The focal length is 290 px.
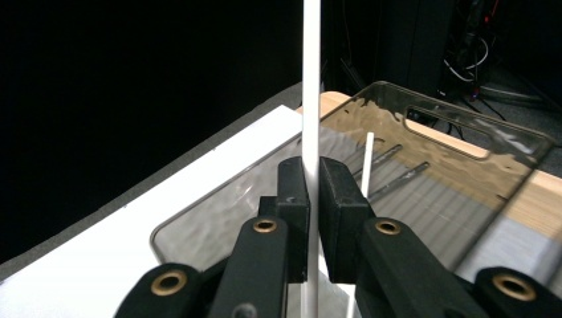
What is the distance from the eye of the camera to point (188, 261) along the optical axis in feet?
0.782

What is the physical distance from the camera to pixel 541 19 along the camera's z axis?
1177mm

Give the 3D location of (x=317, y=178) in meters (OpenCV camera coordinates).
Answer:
(0.011, 0.006, 0.090)

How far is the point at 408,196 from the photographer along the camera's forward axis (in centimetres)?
27.6

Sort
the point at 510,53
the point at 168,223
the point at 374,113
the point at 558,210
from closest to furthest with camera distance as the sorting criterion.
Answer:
the point at 168,223
the point at 558,210
the point at 374,113
the point at 510,53

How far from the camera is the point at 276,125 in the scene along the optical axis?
15.62 inches

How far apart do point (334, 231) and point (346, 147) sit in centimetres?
25.5

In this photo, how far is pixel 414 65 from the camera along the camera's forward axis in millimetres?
1170

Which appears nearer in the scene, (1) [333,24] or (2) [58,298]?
(2) [58,298]

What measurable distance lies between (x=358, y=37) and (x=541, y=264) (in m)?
1.202

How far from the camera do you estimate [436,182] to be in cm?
28.2

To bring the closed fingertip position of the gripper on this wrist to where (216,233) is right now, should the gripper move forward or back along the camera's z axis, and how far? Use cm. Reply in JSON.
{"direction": "forward", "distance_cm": 13.4}

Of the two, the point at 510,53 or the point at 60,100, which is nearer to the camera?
the point at 60,100

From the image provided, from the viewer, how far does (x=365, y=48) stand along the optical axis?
1.252m

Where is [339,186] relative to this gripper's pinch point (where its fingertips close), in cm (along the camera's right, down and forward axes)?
(0.8, 0.1, -3.2)

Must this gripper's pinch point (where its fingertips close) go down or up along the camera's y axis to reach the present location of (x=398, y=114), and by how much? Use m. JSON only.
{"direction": "up", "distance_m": 0.053}

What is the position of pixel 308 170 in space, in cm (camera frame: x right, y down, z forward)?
(0.8, 0.3, 8.9)

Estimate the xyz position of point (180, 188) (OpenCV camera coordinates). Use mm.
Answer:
(-117, 35, 339)

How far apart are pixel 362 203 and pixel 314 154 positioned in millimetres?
23

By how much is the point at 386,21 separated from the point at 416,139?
102.7 cm

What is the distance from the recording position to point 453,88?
1.277 meters

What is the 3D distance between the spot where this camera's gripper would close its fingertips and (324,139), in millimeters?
177

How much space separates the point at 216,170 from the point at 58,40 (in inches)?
21.99

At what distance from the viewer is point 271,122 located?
0.404 meters

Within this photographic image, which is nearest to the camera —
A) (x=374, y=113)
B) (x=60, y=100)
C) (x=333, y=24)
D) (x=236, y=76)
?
(x=374, y=113)

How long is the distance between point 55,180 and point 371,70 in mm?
1228
